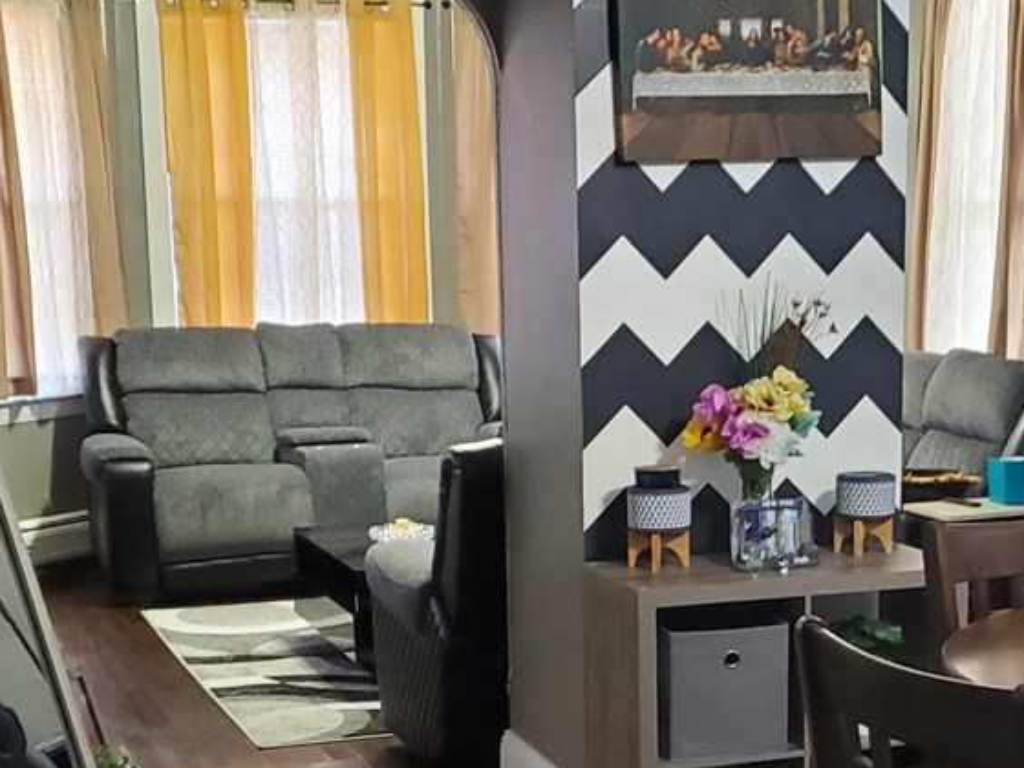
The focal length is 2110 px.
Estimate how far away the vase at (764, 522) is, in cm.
455.7
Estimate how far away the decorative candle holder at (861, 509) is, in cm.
472.9
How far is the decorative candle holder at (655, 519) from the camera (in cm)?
454.1
